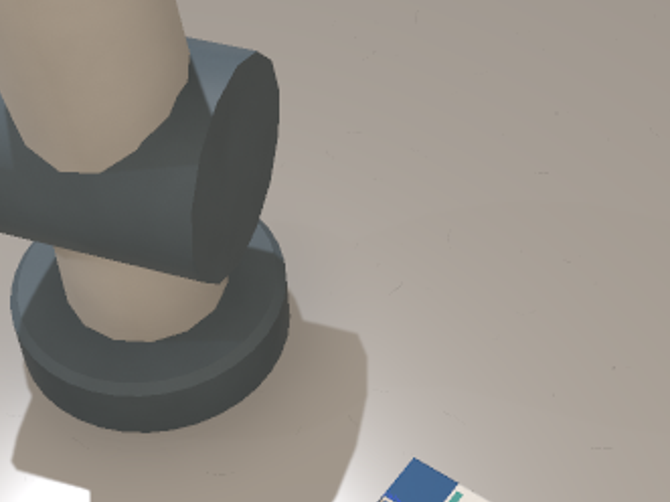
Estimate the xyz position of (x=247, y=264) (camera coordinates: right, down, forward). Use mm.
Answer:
(-39, 6, 694)

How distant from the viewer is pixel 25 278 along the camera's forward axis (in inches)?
27.29

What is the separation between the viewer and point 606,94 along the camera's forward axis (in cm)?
80.8

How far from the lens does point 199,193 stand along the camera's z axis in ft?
1.895

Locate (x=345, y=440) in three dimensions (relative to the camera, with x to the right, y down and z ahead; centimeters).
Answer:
(0.4, 8.2, 67.2)

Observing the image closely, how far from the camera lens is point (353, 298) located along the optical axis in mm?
724

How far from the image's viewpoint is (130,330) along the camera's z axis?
66.2 cm

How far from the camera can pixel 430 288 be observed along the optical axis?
0.726 meters

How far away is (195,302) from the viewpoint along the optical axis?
66.3 centimetres

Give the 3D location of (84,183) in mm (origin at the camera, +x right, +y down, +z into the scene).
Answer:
(-95, -26, 584)

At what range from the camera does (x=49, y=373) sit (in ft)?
2.177

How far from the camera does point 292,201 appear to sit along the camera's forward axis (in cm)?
76.6
